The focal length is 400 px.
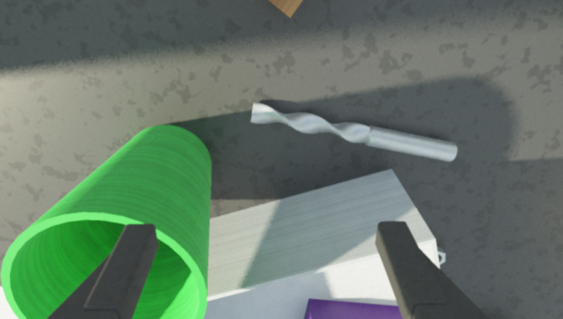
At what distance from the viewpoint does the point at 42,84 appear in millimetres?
227

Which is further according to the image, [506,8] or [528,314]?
[528,314]

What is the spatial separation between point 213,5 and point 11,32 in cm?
11.0

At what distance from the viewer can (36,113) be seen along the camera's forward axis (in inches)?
9.23

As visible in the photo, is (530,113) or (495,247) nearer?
(530,113)

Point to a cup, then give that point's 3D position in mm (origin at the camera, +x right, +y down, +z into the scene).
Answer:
(125, 194), at (-60, 13, 151)

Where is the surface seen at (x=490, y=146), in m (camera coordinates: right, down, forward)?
(0.135, -0.008, 0.256)

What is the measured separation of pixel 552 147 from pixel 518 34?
83 mm

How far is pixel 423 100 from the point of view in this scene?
240mm

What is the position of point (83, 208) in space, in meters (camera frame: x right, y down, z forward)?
(-0.069, 0.017, 0.139)

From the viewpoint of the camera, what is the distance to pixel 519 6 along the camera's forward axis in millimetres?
218

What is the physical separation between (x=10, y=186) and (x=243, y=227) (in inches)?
6.00

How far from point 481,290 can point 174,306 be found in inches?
9.69

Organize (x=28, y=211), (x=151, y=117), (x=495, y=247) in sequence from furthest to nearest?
(x=495, y=247) → (x=28, y=211) → (x=151, y=117)

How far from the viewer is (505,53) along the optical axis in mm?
230

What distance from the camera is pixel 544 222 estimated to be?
0.935 feet

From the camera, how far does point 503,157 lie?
0.853ft

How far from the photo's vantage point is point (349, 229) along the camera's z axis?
219 mm
